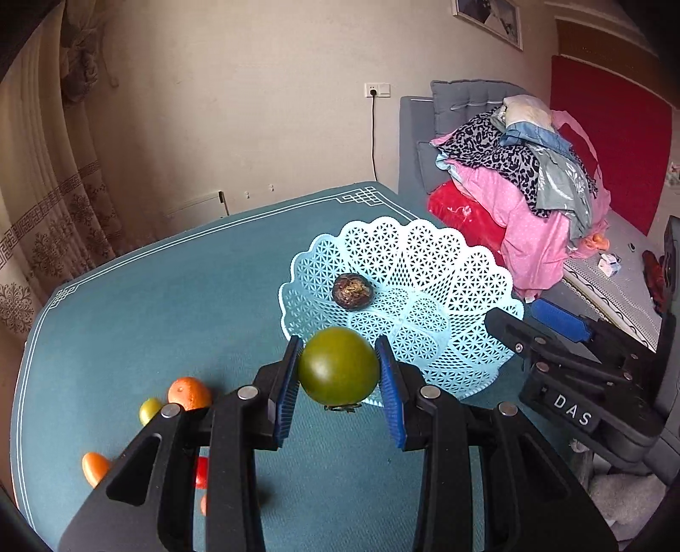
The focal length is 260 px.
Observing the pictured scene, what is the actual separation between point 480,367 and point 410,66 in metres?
1.753

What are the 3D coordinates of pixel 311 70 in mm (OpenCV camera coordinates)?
(-135, -1079, 1032)

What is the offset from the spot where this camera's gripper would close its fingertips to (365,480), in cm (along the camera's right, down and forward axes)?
(2.1, 11.7, 2.2)

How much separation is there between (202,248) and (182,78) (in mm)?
1089

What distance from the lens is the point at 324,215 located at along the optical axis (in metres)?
0.431

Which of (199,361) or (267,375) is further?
(199,361)

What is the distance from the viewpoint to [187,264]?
0.350 m

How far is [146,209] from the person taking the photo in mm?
1070

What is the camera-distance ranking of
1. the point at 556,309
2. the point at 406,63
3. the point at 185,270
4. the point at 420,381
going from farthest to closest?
the point at 406,63 > the point at 185,270 > the point at 556,309 > the point at 420,381

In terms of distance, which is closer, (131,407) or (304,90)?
(131,407)

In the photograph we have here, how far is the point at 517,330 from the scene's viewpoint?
0.407 ft

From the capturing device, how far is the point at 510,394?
0.616ft

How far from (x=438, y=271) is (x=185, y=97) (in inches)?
51.61

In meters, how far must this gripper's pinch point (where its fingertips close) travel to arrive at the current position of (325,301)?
0.134

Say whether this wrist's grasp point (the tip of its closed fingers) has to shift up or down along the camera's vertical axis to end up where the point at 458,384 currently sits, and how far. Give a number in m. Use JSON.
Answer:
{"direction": "down", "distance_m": 0.043}

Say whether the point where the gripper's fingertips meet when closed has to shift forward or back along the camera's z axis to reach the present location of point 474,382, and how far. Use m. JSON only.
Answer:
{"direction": "forward", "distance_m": 0.028}

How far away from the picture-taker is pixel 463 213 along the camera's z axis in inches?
49.88

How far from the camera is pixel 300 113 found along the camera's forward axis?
1.166 metres

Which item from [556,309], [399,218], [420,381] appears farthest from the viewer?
[399,218]

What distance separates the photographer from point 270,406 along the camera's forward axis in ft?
0.234

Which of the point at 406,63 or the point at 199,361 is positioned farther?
the point at 406,63

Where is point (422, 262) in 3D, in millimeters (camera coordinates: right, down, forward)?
(99, -19, 294)

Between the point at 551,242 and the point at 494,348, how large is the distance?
1.029 m

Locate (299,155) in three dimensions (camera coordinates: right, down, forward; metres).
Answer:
(-0.207, -0.673, 1.310)

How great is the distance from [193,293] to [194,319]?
0.153ft

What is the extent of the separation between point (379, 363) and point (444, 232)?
22.0cm

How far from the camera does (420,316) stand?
0.258 meters
